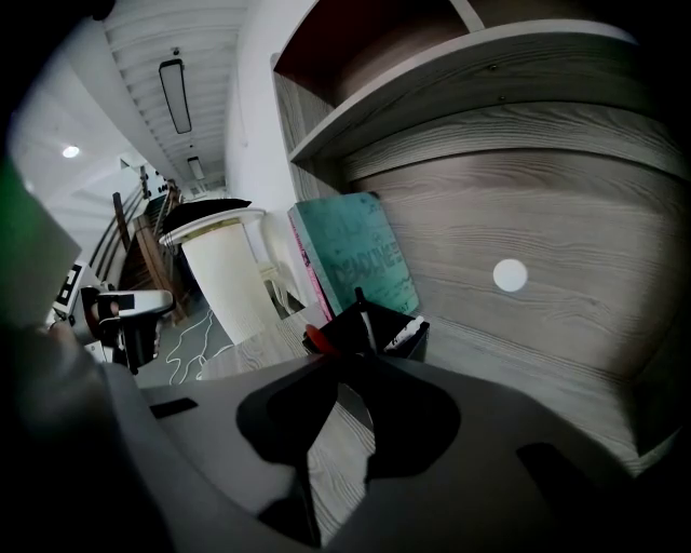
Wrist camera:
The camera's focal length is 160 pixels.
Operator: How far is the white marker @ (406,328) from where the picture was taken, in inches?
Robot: 5.5
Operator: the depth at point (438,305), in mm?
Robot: 292
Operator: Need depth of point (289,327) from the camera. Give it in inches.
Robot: 13.8
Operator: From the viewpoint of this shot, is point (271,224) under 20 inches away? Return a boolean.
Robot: False
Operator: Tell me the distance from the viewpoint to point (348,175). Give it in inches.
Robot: 12.5
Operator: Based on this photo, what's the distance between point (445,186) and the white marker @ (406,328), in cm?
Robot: 20.6
